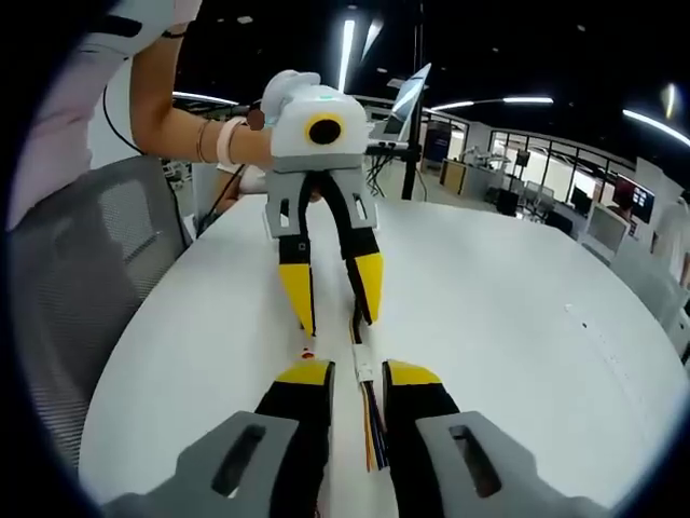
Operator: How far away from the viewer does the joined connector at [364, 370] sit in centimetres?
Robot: 16.0 centimetres
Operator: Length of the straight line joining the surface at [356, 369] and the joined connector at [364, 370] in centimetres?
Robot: 0.7 centimetres
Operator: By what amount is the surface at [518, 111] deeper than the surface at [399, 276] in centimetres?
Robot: 312.0 centimetres
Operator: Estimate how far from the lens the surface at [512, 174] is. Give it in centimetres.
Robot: 404.4 centimetres
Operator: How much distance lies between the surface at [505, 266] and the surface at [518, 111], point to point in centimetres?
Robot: 601.9 centimetres
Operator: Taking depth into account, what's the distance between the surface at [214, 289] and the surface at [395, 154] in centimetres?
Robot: 53.0 centimetres
